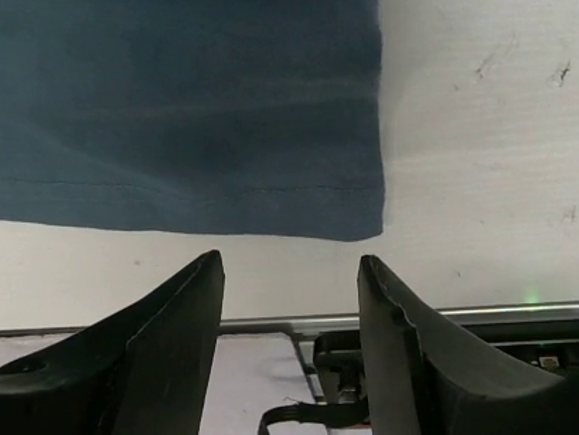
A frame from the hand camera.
[request] Would the spot at x=172, y=101 be more than 20 cm from the camera in this shot?
[reply] No
[request] the depth at the spot at x=528, y=85?
[reply] 15.0 cm
[request] Depth to the spot at x=412, y=299, please.
[reply] 10.7 cm
